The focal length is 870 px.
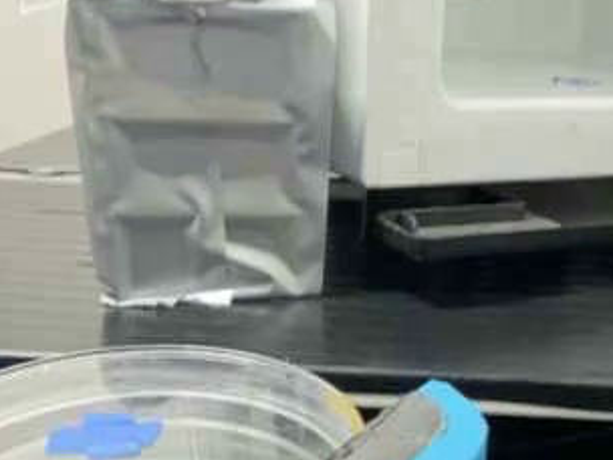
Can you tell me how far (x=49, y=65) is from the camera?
3.948 ft

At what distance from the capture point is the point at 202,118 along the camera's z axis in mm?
346

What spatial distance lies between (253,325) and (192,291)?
0.124 ft

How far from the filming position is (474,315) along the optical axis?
1.123 feet

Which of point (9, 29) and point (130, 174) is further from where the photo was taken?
point (9, 29)

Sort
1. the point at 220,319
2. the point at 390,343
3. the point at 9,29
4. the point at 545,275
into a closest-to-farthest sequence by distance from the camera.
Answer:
the point at 390,343, the point at 220,319, the point at 545,275, the point at 9,29

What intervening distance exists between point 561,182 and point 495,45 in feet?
0.930

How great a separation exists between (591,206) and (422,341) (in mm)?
162

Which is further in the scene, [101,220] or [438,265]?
[438,265]

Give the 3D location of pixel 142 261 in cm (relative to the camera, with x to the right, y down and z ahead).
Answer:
(-6.4, 1.3, 35.8)

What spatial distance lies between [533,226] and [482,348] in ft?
0.258

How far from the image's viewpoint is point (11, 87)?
1216 mm

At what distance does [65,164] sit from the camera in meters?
0.646

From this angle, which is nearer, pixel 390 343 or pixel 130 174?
pixel 390 343

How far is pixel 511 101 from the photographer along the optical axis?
391mm

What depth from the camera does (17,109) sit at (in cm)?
122.3

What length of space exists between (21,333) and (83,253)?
102mm

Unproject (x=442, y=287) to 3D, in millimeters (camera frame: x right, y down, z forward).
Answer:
(59, 25, 375)

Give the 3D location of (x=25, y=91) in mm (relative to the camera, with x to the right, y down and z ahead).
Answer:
(-358, -174, 1217)

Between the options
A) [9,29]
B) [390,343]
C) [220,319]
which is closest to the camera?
[390,343]

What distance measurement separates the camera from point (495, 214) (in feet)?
1.265

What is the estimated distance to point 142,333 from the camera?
33.3 centimetres

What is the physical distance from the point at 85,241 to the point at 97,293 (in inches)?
3.28
